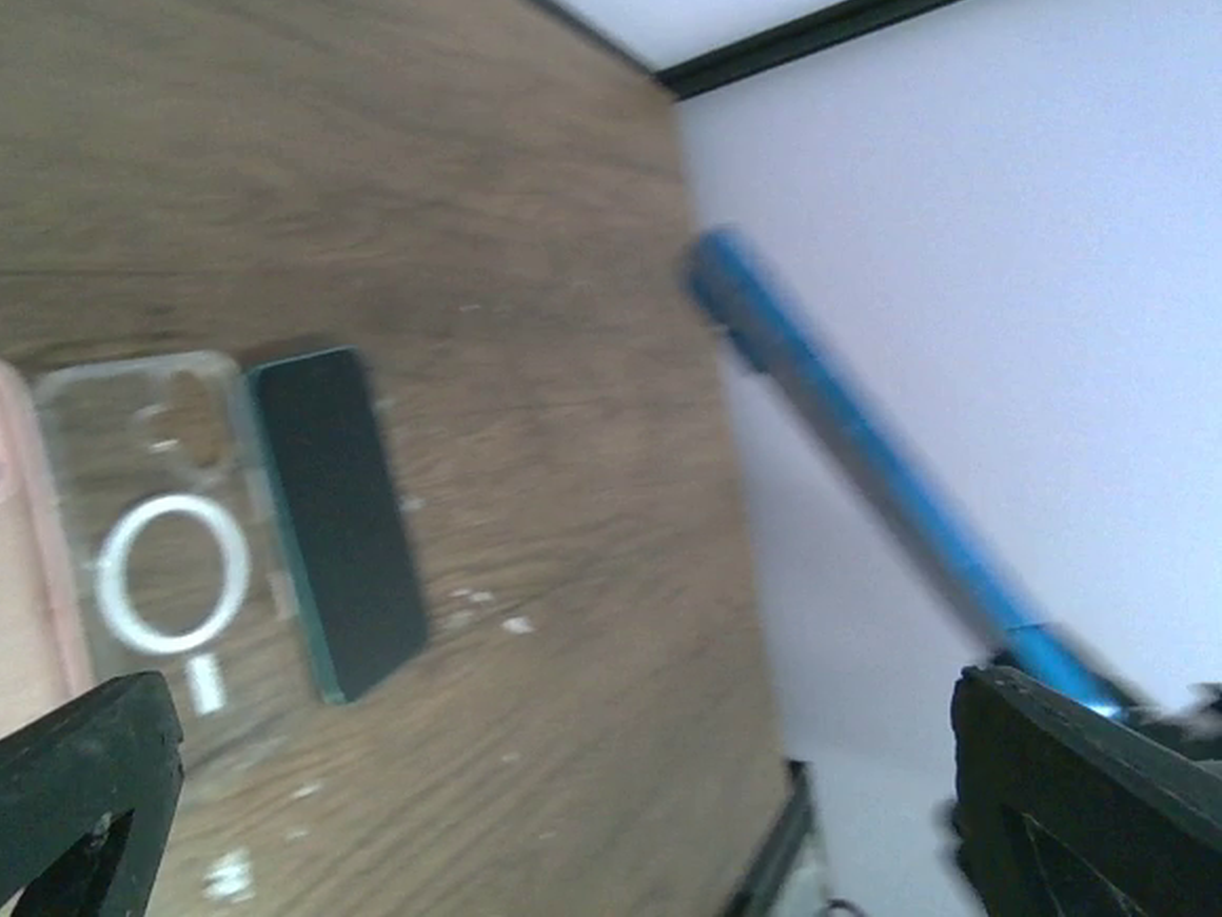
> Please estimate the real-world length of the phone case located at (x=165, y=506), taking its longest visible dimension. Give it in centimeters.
16.0cm
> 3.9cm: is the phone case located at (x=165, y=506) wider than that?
yes
